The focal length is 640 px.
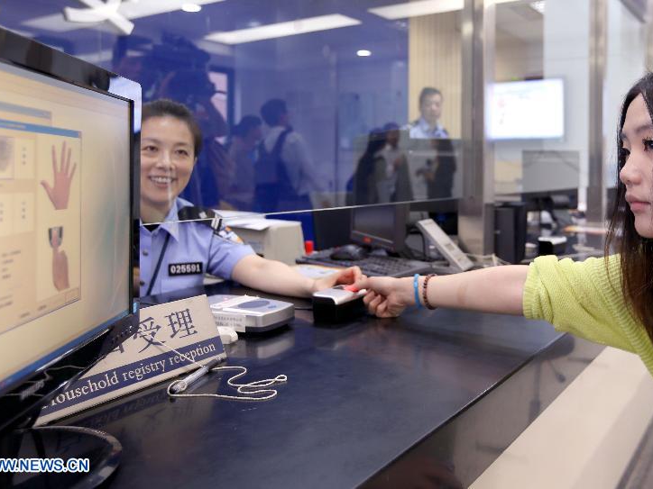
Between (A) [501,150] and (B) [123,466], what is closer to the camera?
(B) [123,466]

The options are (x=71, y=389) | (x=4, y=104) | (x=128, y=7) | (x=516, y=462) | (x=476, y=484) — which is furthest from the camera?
(x=128, y=7)

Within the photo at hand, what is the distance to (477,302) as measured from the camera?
1.24 metres

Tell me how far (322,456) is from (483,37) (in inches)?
71.4

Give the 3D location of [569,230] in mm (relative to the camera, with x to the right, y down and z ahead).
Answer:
(1323, -79, 3436)

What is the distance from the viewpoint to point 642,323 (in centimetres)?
98

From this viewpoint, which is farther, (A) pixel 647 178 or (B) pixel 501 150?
(B) pixel 501 150

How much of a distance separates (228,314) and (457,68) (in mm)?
1414

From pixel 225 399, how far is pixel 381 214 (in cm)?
136

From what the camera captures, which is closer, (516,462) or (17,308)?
(17,308)

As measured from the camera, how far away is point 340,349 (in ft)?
3.51

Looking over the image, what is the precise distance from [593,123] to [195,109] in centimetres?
320

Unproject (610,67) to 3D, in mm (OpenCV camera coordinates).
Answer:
(1921, -1203, 4264)

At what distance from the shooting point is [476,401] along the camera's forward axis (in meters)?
0.84

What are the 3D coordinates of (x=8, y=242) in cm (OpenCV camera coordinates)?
(-26, 0, 53)

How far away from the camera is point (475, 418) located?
0.84 meters

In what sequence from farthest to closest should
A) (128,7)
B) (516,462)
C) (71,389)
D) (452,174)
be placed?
1. (452,174)
2. (128,7)
3. (516,462)
4. (71,389)

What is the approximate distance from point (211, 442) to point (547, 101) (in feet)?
12.5

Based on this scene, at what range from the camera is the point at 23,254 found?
1.82 ft

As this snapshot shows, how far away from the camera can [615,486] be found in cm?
172

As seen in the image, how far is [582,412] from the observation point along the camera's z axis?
58.2 inches

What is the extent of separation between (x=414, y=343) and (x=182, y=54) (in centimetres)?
84

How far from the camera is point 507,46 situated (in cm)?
282
